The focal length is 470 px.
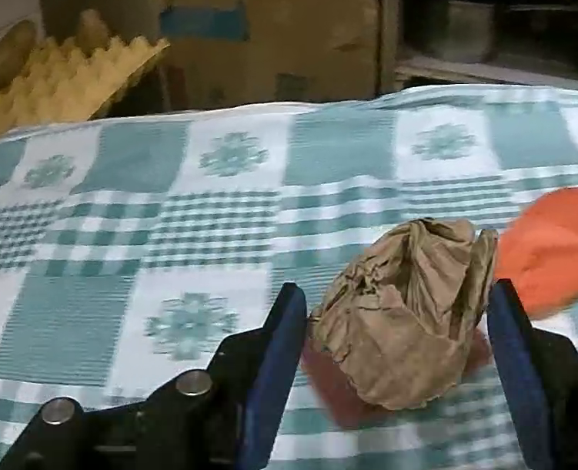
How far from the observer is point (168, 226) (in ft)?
0.980

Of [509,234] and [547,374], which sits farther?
[509,234]

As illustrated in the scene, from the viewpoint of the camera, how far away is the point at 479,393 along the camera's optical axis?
196 millimetres

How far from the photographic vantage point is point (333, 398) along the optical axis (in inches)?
8.06

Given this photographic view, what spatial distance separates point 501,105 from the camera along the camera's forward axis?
0.368 m

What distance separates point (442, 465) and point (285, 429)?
6.8 cm

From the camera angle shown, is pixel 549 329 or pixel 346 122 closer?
pixel 549 329

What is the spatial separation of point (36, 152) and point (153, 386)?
0.849 feet

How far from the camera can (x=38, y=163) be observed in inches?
14.15

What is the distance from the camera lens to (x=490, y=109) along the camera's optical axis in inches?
14.40

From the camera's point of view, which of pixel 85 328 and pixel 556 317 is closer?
pixel 556 317

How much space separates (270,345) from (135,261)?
20.5 cm

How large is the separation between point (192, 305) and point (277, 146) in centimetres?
15.0

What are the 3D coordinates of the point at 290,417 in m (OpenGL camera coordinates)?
(-0.002, -0.080, -0.200)

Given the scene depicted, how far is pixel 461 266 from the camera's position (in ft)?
0.372

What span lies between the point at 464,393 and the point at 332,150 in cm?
20.3

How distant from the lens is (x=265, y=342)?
3.65 inches

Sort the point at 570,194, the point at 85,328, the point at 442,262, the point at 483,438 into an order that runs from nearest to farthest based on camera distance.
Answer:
the point at 442,262, the point at 483,438, the point at 85,328, the point at 570,194

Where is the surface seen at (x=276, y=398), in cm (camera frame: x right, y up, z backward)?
(-0.3, -3.2, -9.1)

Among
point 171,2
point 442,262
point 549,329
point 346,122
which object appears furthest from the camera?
point 171,2

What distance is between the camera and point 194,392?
0.077 metres

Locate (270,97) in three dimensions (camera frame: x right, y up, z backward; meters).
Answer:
(-0.032, 0.207, -0.707)

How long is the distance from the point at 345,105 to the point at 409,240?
0.877 feet
